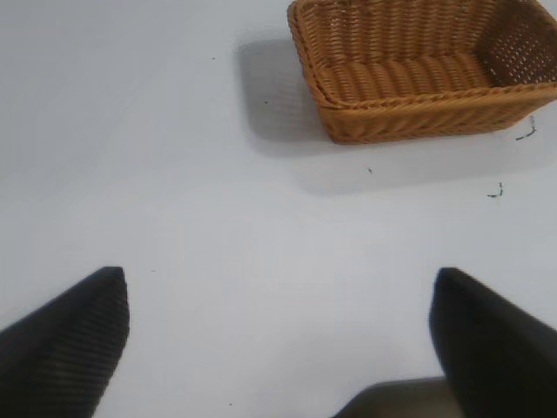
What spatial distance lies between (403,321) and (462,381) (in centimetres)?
24.0

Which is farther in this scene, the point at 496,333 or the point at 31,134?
the point at 31,134

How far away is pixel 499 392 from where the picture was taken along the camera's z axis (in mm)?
92

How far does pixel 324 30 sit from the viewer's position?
476 mm

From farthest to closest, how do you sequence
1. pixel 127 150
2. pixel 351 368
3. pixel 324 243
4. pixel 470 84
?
pixel 470 84 > pixel 127 150 > pixel 324 243 > pixel 351 368

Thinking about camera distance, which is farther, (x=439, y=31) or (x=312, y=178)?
(x=439, y=31)

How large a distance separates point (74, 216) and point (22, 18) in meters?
0.303

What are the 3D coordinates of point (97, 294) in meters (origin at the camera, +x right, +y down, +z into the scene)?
(-0.043, 0.022, 0.104)

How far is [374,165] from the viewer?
426 millimetres

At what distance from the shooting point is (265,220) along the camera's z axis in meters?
0.387

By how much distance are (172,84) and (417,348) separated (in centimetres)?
35.2

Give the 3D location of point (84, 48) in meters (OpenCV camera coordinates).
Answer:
(-0.225, -0.169, 0.512)

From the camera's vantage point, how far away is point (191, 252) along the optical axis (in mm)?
368

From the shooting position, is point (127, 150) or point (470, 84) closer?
point (127, 150)

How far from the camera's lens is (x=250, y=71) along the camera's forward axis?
0.502 meters

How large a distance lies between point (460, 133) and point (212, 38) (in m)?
0.299

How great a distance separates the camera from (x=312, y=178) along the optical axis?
415 mm

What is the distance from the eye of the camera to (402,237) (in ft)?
1.247

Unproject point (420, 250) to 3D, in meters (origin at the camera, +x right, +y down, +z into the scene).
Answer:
(0.113, 0.044, 0.373)

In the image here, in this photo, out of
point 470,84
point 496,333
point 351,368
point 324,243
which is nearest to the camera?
point 496,333

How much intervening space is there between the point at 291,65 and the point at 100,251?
288mm

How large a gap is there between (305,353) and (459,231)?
16.9 cm

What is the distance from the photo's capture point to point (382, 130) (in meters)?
0.413
